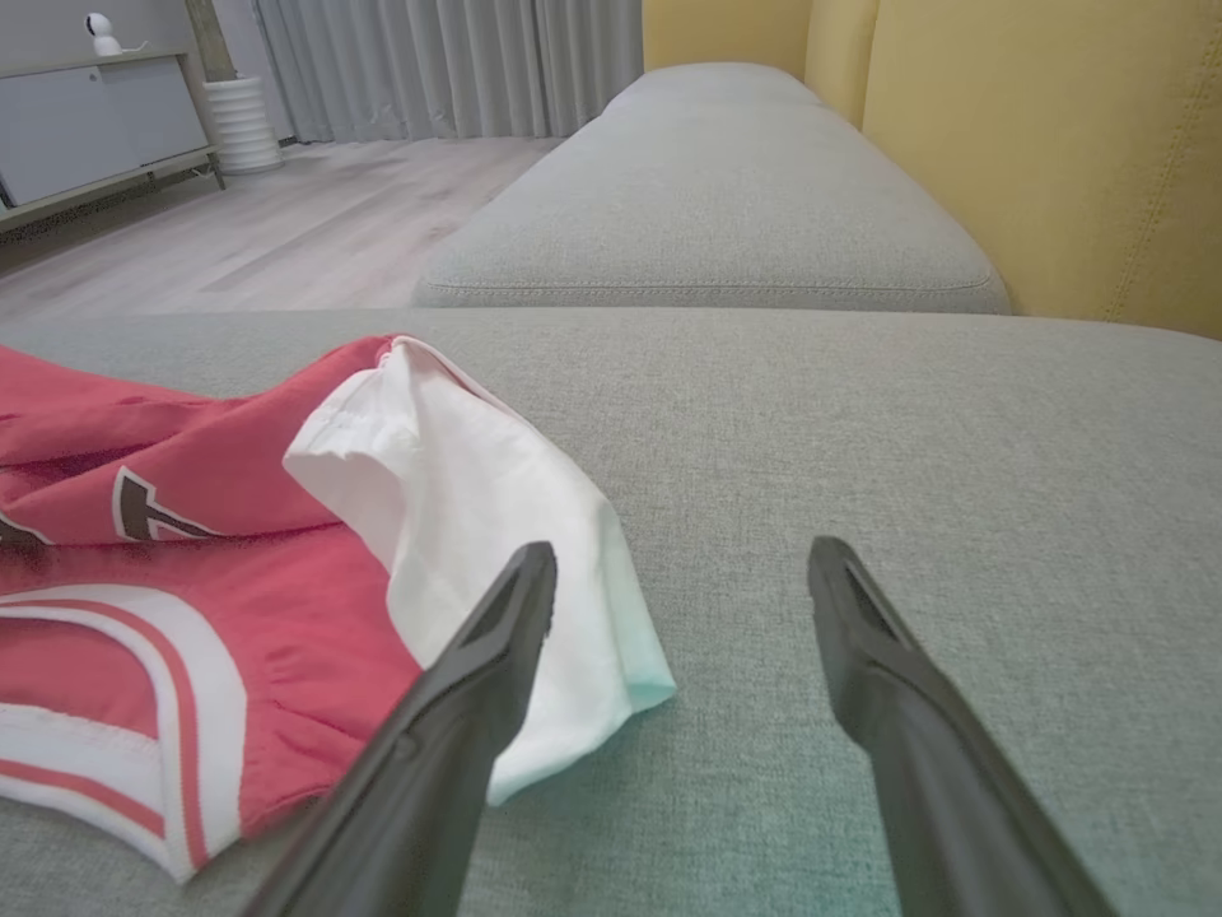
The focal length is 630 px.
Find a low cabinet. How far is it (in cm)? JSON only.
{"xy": [23, 140], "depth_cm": 171.2}
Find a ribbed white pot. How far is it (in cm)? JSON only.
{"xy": [238, 125], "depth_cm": 262.8}
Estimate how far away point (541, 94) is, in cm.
318.0
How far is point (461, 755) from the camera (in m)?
0.071
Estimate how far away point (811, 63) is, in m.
2.020
